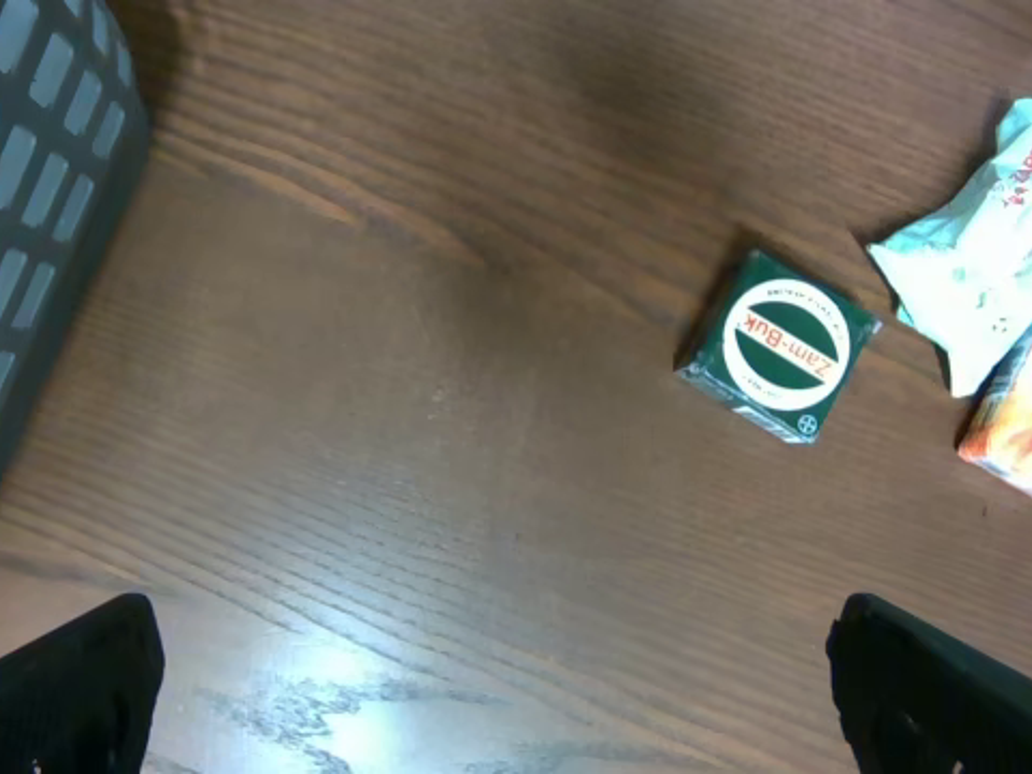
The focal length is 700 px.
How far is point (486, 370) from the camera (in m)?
0.318
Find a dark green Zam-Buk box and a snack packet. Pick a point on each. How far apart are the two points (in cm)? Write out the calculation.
Dark green Zam-Buk box: pixel (787, 334), depth ≈ 29.8 cm
Snack packet: pixel (979, 265), depth ≈ 29.5 cm
Offset in the image plane ≈ 8.6 cm
Depth offset = 29.8 - 29.5 = 0.3 cm
Total distance = √(offset in the image plane² + depth offset²) = √(8.6² + 0.3²) = 8.6 cm
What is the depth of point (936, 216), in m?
0.315
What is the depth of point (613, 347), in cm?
32.0
